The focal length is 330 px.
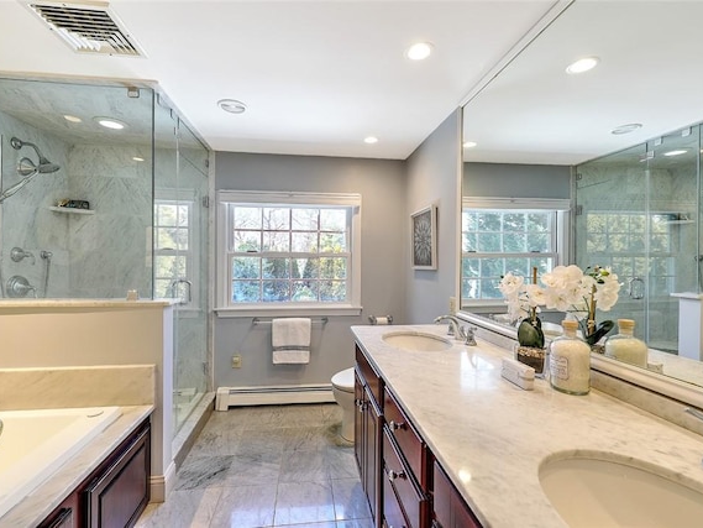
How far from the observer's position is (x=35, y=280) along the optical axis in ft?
6.38

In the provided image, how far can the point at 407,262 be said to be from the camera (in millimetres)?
3066

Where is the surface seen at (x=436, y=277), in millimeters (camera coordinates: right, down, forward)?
(620, 98, 2406)

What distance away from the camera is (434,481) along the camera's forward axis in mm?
838

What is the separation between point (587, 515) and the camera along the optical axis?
2.40 feet

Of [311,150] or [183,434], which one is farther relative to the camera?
[311,150]

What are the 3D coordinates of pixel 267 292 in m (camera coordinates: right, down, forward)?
(-0.79, 0.26, 3.03)

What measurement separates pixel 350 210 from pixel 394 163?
0.61 metres

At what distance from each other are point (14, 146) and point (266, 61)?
1.87 metres

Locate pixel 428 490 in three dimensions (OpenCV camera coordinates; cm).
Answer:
(20, 60, 87)

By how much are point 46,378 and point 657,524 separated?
2.35 m

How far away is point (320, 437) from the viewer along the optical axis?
2.41 meters

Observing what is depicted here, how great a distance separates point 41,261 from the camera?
2070 mm

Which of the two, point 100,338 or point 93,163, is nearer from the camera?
point 100,338

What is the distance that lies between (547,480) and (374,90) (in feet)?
6.23

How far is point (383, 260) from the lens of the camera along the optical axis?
313 cm

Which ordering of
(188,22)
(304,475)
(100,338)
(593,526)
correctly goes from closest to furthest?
(593,526)
(188,22)
(100,338)
(304,475)

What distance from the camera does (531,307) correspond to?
4.14ft

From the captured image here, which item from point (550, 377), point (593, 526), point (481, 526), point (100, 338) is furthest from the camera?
point (100, 338)

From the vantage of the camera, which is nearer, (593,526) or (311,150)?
(593,526)

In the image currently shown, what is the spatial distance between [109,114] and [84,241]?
884 millimetres

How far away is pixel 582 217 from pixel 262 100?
182 centimetres

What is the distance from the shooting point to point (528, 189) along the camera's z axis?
1645 mm
